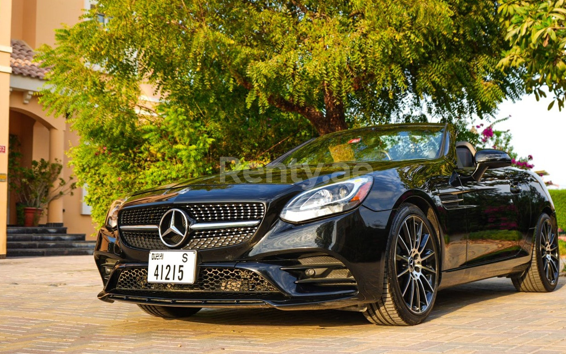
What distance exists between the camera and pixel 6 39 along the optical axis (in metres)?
16.5

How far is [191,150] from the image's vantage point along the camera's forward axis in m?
9.97

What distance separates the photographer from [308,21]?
9.09 meters

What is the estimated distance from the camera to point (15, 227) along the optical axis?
59.9ft

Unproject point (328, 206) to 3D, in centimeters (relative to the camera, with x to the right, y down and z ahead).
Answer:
(28, 18, 429)

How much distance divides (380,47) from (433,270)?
4.13 metres

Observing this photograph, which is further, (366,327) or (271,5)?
(271,5)

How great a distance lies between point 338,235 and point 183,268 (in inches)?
39.1

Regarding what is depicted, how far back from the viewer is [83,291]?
8096 mm

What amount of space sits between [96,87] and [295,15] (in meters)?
2.98

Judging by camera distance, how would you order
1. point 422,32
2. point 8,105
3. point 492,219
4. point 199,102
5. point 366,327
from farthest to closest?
point 8,105, point 199,102, point 422,32, point 492,219, point 366,327

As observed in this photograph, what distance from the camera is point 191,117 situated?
33.8 feet

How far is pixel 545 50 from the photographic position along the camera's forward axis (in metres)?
8.47

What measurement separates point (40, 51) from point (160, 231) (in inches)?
279

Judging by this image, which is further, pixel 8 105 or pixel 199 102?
pixel 8 105

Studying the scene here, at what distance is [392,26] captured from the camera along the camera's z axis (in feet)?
27.6

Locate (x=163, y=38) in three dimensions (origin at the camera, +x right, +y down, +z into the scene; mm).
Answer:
(-1524, -1765, 9049)

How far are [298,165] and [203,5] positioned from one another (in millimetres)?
4339

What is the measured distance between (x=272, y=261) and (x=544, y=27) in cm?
530

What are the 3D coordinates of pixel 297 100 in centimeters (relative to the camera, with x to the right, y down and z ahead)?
(18, -99, 919)

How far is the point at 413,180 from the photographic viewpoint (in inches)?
191

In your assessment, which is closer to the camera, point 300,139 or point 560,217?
point 300,139

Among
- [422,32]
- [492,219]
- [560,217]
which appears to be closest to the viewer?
[492,219]
